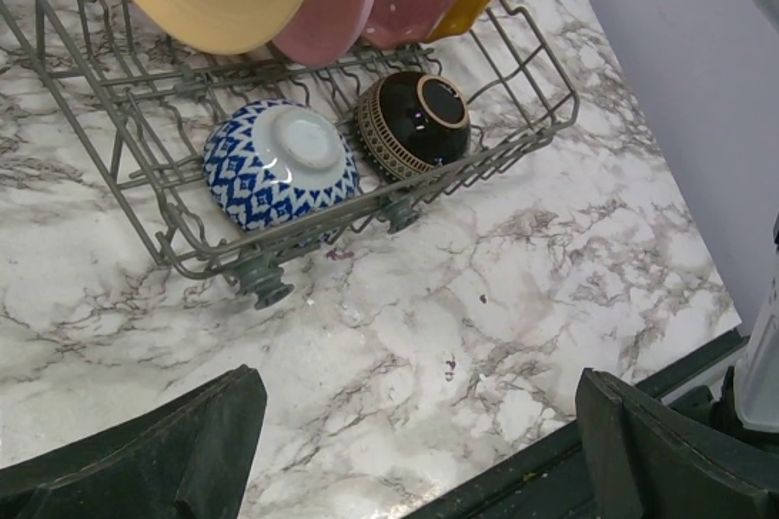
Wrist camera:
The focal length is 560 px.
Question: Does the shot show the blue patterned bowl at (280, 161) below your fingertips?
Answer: No.

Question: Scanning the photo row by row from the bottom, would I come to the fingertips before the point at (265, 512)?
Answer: No.

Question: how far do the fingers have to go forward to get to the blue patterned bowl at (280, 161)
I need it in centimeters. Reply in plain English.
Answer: The axial distance from the jaws to the blue patterned bowl at (280, 161) is 24.3 centimeters.

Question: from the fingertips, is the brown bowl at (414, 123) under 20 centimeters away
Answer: no

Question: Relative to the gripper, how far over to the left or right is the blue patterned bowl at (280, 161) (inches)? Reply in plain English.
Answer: To be in line with the blue patterned bowl at (280, 161), the fingertips should slide 4.1 inches to the left.

